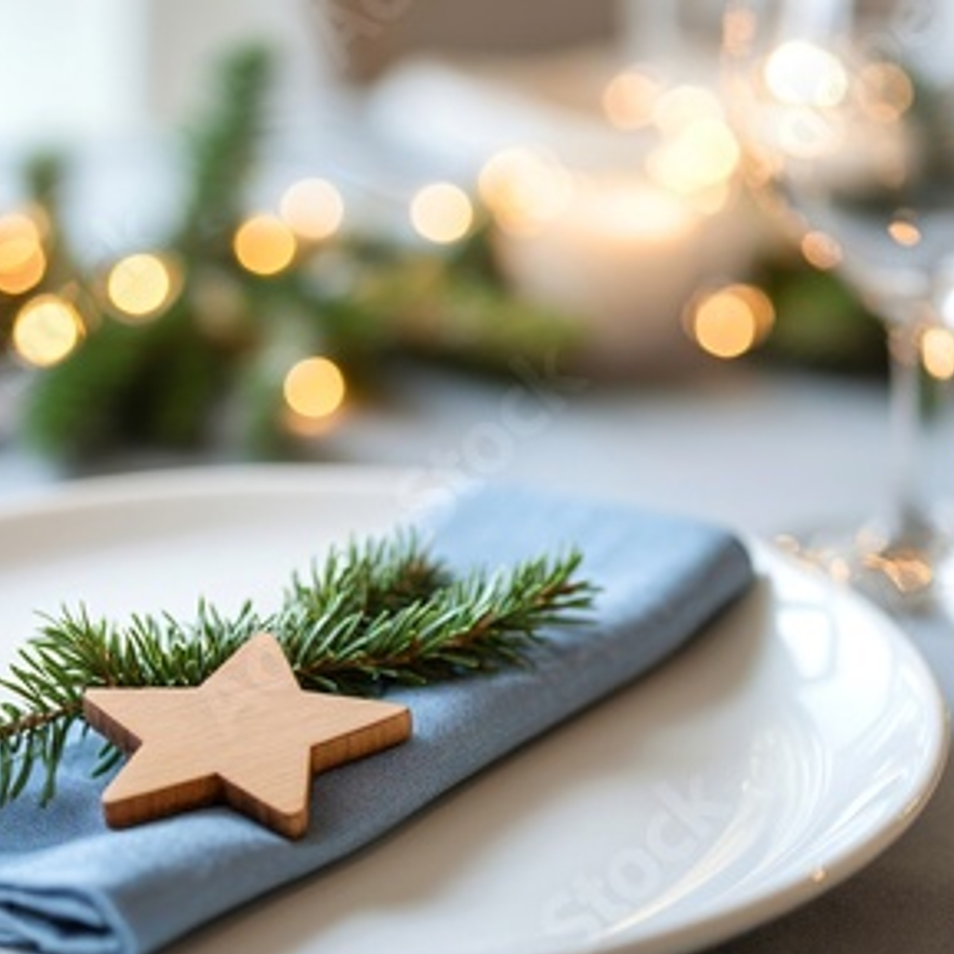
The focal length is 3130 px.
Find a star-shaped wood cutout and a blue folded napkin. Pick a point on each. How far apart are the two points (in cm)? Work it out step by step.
Star-shaped wood cutout: at (236, 741), depth ≈ 61.2 cm
Blue folded napkin: at (348, 803), depth ≈ 61.4 cm
Difference across the image ≈ 2.5 cm
Depth difference = 61.4 - 61.2 = 0.2 cm
Distance = √(difference across the image² + depth difference²) = √(2.5² + 0.2²) = 2.5 cm
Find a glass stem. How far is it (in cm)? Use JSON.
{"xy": [922, 420], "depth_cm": 83.1}
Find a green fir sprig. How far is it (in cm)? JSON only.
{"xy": [84, 651], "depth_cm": 63.9}
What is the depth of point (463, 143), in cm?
109.4
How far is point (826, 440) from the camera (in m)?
0.919
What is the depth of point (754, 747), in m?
0.662
